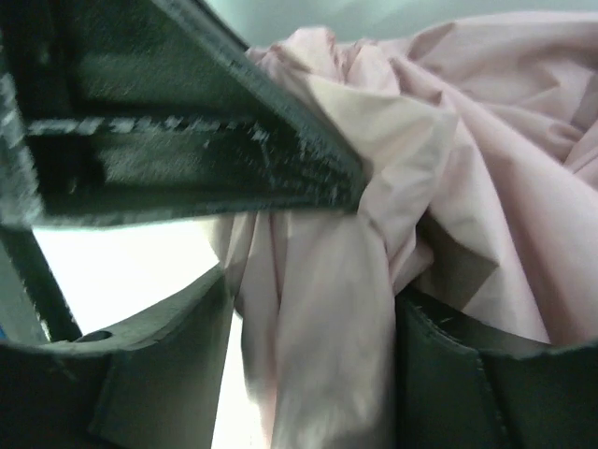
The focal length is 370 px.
Out of point [64, 433] and point [75, 117], which one is the farther away? Tell me briefly.
Answer: Between point [64, 433] and point [75, 117], the object deeper in the scene is point [75, 117].
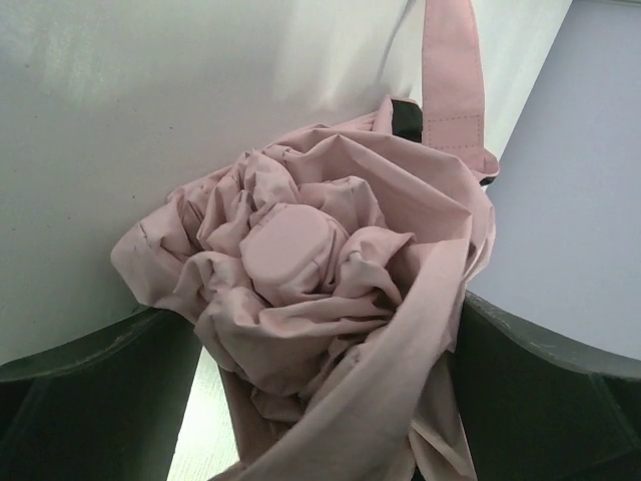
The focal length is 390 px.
Out of point [187, 106] and point [32, 378], which one is the farther away? Tell me briefly.
Answer: Between point [187, 106] and point [32, 378], the object deeper in the scene is point [187, 106].
